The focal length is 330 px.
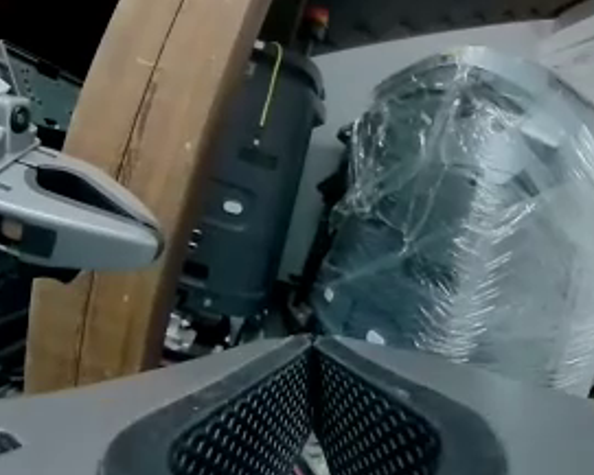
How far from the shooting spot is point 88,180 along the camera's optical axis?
20.8cm

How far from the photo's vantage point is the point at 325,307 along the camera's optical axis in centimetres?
89.4

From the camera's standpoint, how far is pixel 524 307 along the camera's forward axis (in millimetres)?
551

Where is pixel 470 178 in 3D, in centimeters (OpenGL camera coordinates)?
(32.0, 10.1, -55.6)

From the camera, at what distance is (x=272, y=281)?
108.9 centimetres

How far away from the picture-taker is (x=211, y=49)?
0.319 metres

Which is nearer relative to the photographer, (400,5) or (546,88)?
(546,88)

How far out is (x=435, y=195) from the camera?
0.598 meters

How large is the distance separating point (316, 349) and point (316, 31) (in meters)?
1.144

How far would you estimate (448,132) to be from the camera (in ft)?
1.911

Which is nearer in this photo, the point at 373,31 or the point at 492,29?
the point at 373,31

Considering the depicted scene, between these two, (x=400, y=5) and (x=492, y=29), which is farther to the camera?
(x=492, y=29)

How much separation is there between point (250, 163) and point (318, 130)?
35.99 inches

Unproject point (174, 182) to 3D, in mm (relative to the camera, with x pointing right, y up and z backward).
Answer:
(-132, 56, -341)

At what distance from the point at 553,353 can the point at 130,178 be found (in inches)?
32.16

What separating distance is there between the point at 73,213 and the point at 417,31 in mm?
2121

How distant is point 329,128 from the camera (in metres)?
1.729

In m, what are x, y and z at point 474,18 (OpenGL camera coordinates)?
(1.136, 1.359, -1.627)

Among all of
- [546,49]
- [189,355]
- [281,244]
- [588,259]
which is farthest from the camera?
[546,49]

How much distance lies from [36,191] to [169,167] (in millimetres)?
188

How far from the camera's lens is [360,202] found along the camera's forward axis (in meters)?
0.779

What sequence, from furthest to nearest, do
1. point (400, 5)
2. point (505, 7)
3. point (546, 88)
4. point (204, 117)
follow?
point (505, 7) → point (400, 5) → point (546, 88) → point (204, 117)

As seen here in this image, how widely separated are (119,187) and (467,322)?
0.582 metres
